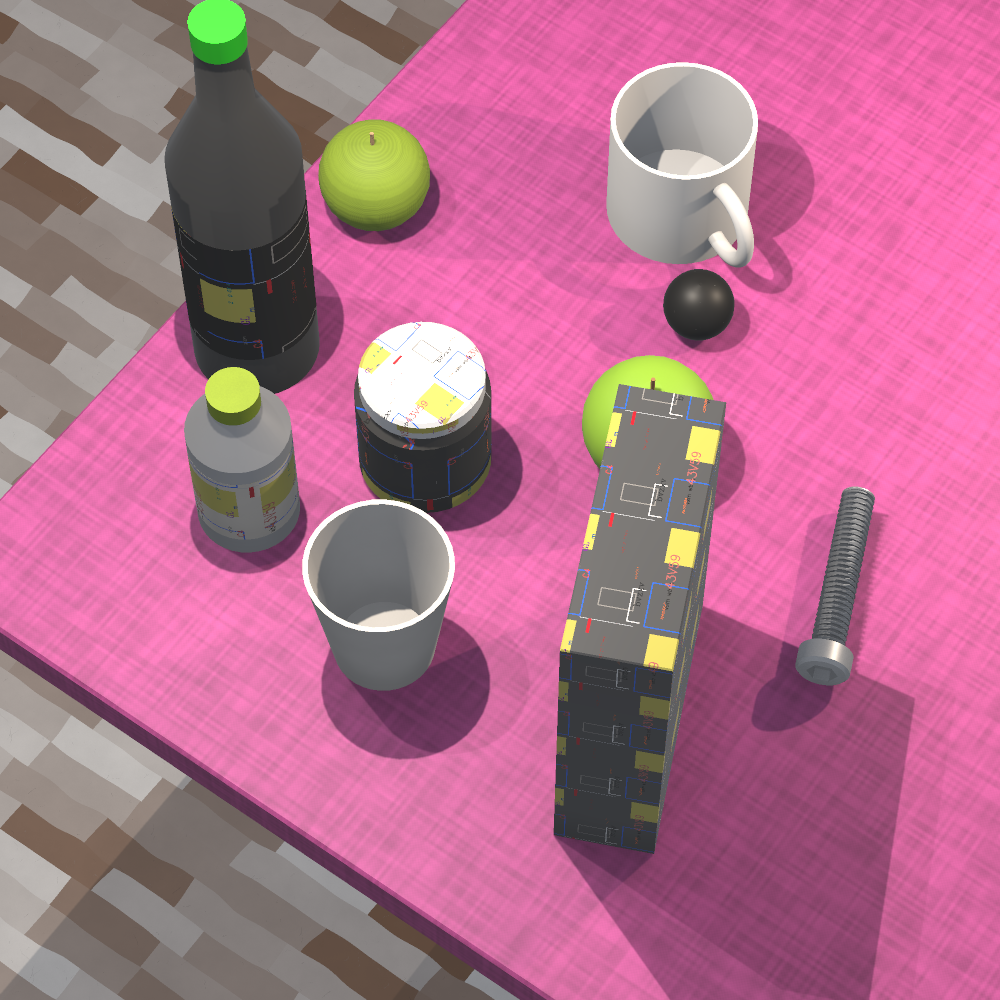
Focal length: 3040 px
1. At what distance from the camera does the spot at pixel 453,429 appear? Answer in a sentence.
The image puts the spot at pixel 453,429 at a depth of 170 cm.
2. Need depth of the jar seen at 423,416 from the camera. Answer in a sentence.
The jar seen at 423,416 has a depth from the camera of 170 cm.
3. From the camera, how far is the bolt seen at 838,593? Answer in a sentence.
Relative to the camera, the bolt seen at 838,593 sits at a depth of 172 cm.
